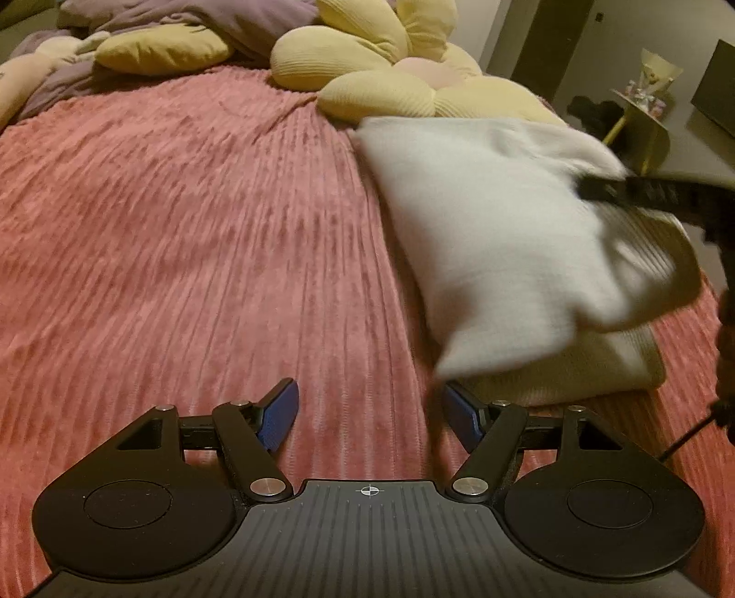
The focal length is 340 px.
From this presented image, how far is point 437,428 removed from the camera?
0.16m

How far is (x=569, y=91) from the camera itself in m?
2.19

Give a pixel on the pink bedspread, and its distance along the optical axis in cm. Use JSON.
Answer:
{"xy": [183, 230], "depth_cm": 23.3}

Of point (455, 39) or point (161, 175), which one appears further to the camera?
point (455, 39)

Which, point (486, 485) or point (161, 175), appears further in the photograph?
point (161, 175)

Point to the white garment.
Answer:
[495, 230]

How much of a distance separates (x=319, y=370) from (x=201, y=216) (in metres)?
0.17

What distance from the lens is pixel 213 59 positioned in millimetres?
481

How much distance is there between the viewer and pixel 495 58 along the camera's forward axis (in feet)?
9.46

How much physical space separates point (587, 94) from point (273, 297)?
3.06 m

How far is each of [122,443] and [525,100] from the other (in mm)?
679

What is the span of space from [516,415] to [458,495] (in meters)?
0.04

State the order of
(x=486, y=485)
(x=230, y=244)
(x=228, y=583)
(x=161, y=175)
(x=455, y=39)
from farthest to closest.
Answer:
(x=455, y=39)
(x=161, y=175)
(x=230, y=244)
(x=486, y=485)
(x=228, y=583)

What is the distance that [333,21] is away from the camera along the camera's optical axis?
1.440 feet

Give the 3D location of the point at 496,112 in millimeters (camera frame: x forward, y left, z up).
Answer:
(385, -171, 255)

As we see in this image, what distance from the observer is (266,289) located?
0.683 ft

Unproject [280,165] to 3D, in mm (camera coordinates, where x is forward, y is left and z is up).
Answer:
(302, 84, 132)

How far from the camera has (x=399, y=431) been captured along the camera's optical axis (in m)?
0.16

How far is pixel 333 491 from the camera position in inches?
2.42
